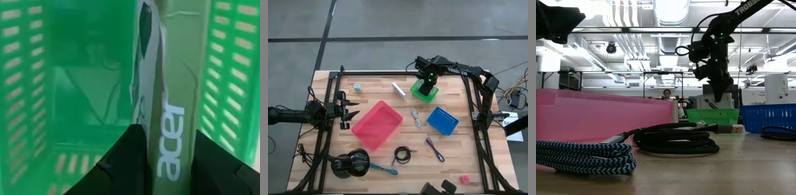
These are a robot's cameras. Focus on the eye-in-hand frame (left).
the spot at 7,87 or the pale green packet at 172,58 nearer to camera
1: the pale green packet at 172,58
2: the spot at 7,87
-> 1
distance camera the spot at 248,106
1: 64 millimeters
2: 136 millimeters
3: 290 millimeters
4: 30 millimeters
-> 2
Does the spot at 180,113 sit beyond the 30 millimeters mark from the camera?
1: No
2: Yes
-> 2
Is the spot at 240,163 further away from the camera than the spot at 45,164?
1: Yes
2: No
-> 2
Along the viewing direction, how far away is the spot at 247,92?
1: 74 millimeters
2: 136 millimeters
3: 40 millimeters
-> 2
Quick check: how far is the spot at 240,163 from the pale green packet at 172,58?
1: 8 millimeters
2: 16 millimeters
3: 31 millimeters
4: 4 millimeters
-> 3
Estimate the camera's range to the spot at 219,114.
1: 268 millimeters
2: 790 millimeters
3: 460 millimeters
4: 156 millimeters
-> 4
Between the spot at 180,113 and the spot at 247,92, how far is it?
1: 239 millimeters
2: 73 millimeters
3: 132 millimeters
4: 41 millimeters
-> 2
